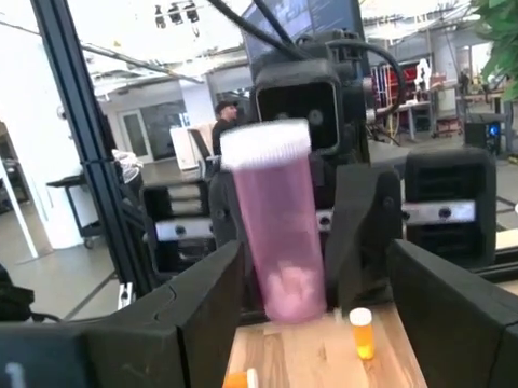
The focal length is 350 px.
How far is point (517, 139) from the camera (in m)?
4.351
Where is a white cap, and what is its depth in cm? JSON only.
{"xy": [263, 144], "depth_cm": 9.4}
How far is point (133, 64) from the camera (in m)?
4.479
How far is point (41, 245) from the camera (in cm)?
395.0
